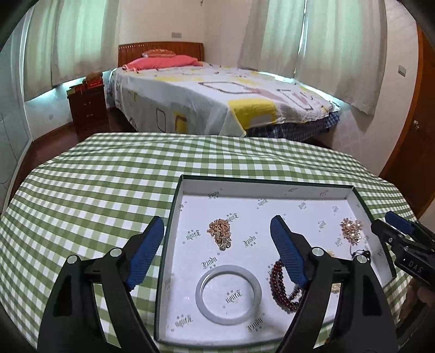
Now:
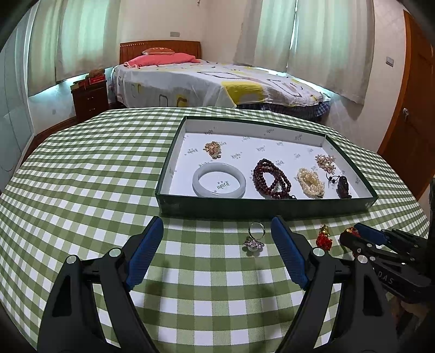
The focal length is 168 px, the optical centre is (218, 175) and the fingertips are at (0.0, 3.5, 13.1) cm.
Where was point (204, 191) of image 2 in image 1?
[211, 316]
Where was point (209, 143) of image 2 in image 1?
[214, 223]
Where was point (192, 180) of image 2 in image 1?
[195, 295]
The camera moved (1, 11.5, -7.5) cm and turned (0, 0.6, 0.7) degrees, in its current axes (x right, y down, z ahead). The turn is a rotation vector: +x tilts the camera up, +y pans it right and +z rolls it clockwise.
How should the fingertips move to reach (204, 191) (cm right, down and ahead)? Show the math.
Same point in image 1: (211, 316)
Lens distortion: too large to triangulate
Estimated depth ≈ 19.8 cm
Right of the camera = (x − centre x) × depth ÷ focal length = (204 − 218) × 19.8 ÷ 168 = -1.6 cm
Down from the camera = (y − centre y) × depth ÷ focal length = (191 − 175) × 19.8 ÷ 168 = 1.9 cm
Offset = (right, down, depth) − fingertips = (-1.6, 1.9, 19.8) − (0.0, 3.5, 13.1) = (-1.6, -1.6, 6.7) cm
Between the fingers? no
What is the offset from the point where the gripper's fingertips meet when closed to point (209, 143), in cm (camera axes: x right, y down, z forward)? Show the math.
Same point in image 1: (214, 223)
Lens distortion: small
Without the rotation = (214, 223) rotated by (0, -0.6, -0.7) degrees = (213, 223)
Disparity in y = 223 − 143 = 80 px
Pixels from centre = 223 − 175 = 48 px
Depth = (focal length × move down − pixels from centre × move ahead) ÷ disparity = (168 × 11.5 − 48 × (-7.5)) ÷ 80 = (1932 − (-360)) ÷ 80 = 2292 ÷ 80 = 28.6 cm
Right of the camera = (x − centre x) × depth ÷ focal length = (209 − 218) × 28.6 ÷ 168 = -1.5 cm
Down from the camera = (y − centre y) × depth ÷ focal length = (143 − 175) × 28.6 ÷ 168 = -5.4 cm
Offset = (right, down, depth) − fingertips = (-1.5, -5.4, 28.6) − (0.0, 3.5, 13.1) = (-1.5, -8.9, 15.5) cm
Between the fingers? no
